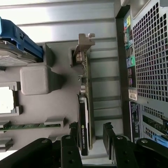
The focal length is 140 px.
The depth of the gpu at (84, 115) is 20.0 cm.
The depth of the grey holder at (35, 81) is 13.4 cm.
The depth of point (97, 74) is 28.1 cm.
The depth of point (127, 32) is 24.6 cm.
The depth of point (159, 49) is 15.6 cm.
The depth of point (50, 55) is 25.9 cm.
